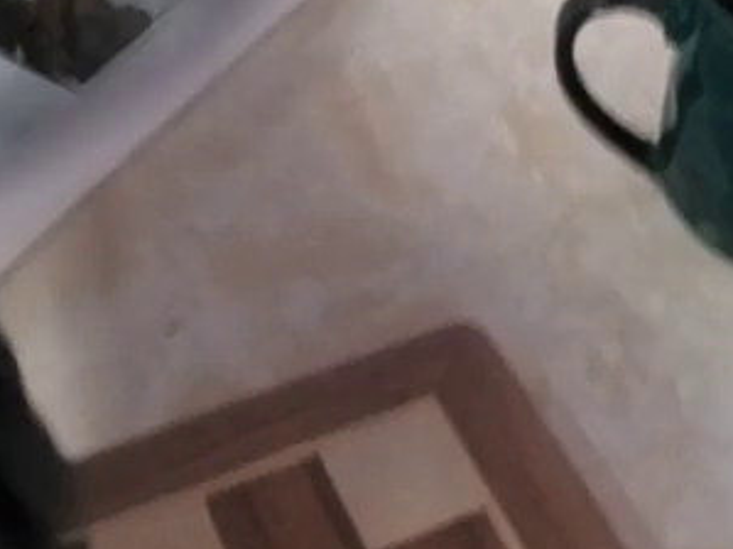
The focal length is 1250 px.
Q: Relative to the camera, is point 550,545 nearer than point 197,273? Reply YES or NO.
A: YES
Q: If I'm looking through this camera, how far away is point 91,314? Reply in plain English.
A: Point 91,314 has a depth from the camera of 14.2 inches.
Q: Point 324,50 — depth? Reply in plain English.
A: In camera coordinates, point 324,50 has a depth of 17.1 inches.
